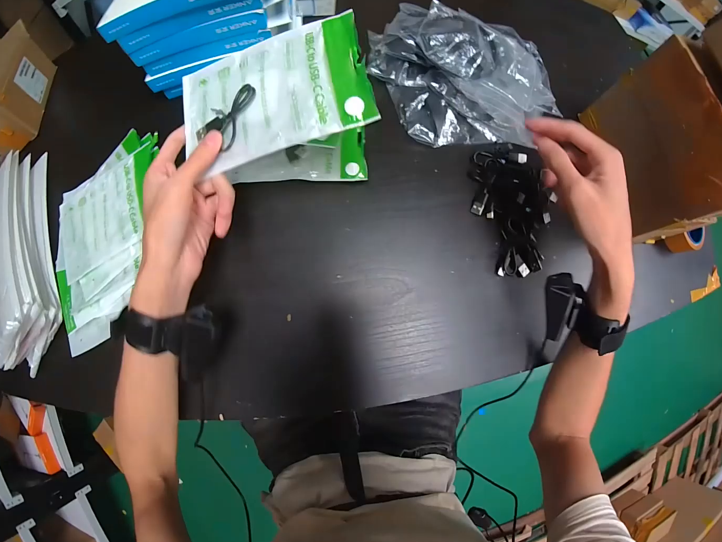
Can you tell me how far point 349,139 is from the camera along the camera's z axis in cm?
35.4

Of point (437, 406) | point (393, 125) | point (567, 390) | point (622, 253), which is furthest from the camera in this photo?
point (437, 406)

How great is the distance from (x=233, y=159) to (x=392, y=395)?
0.926 ft

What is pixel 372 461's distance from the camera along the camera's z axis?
1.281 feet

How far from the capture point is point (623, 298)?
0.690ft

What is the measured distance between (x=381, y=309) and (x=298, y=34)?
0.929 feet

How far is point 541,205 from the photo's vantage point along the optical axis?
35.8cm

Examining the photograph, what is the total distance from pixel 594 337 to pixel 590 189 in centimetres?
13.3

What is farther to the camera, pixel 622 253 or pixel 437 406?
pixel 437 406

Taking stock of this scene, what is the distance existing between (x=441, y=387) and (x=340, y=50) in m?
0.344

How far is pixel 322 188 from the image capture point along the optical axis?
352 mm

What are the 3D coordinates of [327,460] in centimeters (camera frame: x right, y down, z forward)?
(-5.2, 26.8, 40.4)

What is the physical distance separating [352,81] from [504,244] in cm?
24.8

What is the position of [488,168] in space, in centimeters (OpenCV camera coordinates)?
(15.5, -12.4, 36.1)

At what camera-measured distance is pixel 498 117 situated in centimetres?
34.5

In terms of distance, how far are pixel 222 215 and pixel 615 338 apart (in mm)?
355

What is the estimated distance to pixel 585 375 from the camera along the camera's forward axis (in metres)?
0.258

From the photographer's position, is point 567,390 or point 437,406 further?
point 437,406

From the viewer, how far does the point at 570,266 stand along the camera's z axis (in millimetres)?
359

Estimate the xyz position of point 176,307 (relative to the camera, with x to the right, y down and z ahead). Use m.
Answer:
(-0.156, 0.032, 0.240)

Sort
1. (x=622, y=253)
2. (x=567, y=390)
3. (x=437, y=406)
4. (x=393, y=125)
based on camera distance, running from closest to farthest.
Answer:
(x=622, y=253)
(x=567, y=390)
(x=393, y=125)
(x=437, y=406)

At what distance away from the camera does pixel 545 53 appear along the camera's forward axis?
1.865m

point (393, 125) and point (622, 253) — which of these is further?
point (393, 125)
